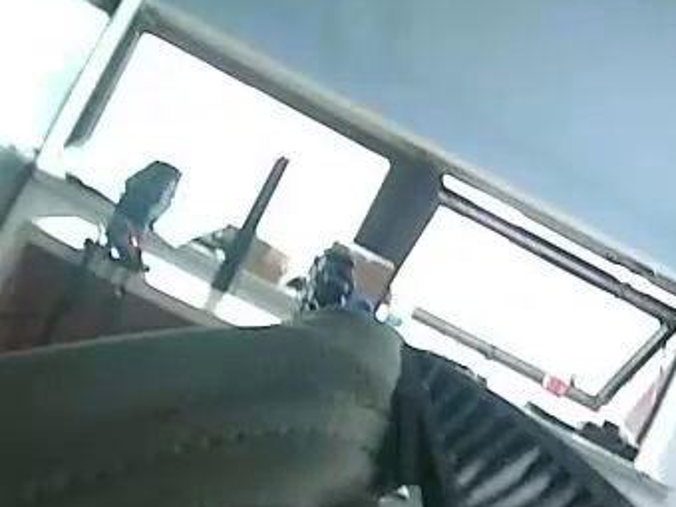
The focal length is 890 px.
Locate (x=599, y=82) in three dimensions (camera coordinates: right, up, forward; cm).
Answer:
(72.7, 47.7, 243.0)

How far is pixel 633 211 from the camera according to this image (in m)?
2.454

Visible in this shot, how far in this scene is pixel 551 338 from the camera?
8.334 feet

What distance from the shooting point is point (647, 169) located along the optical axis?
245.1cm

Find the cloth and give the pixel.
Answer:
(78, 450)

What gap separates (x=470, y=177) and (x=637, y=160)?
0.480 meters

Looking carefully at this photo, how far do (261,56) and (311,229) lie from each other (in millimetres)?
481

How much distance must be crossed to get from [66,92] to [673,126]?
160.6 cm

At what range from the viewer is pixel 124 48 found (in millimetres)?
2404

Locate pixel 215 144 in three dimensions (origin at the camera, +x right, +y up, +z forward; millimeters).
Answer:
(-326, 295, 2453)

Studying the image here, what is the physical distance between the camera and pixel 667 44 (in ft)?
8.008

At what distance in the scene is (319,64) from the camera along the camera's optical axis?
7.796 ft

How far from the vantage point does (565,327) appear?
8.335ft

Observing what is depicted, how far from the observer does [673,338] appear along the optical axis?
2.560 m

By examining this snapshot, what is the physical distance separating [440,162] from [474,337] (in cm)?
50.7
